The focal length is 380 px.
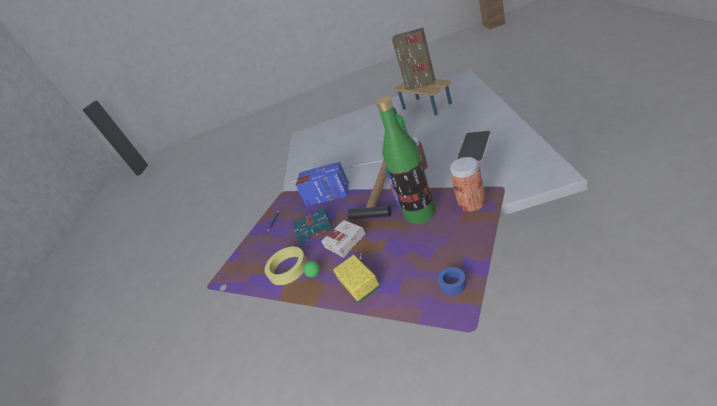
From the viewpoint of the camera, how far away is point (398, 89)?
134.7cm

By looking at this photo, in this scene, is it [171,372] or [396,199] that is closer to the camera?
[396,199]

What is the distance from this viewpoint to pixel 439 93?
1403 millimetres

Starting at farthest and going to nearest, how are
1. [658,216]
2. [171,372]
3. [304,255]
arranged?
[171,372], [658,216], [304,255]

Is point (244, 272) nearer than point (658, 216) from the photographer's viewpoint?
Yes

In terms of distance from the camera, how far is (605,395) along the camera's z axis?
3.441ft

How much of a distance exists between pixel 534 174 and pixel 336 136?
73.9cm

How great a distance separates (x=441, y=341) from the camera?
133.4 centimetres

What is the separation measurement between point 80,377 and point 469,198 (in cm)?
201.8

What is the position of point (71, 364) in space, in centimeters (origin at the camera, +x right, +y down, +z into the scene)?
(-143.2, 80.3, 191.1)

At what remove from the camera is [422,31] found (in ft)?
3.894

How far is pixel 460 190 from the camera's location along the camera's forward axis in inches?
32.81

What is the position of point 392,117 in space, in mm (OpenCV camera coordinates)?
(68, -169, 762)

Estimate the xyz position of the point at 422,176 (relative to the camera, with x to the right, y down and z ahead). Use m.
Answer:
(0.139, -0.058, 0.834)

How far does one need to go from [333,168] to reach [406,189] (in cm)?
29.9

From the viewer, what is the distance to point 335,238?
91.5 cm

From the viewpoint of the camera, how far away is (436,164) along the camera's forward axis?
105.9cm

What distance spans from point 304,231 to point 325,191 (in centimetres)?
15.3

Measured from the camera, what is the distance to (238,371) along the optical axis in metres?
1.529

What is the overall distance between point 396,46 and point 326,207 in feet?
1.892

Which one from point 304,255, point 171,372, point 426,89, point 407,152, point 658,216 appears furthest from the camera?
point 171,372

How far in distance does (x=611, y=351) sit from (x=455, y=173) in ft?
2.622

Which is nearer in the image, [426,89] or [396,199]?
[396,199]
